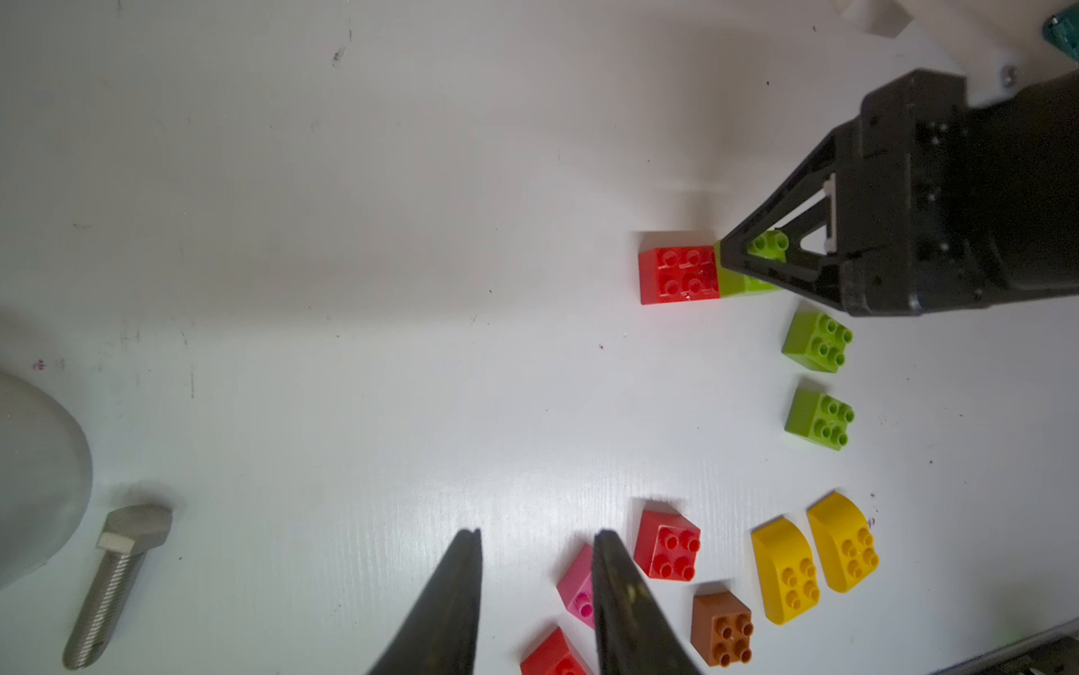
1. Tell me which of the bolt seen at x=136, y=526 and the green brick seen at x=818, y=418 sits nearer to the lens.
bolt
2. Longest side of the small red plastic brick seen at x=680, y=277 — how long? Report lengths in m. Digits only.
0.048
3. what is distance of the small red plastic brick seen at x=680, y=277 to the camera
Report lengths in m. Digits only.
0.235
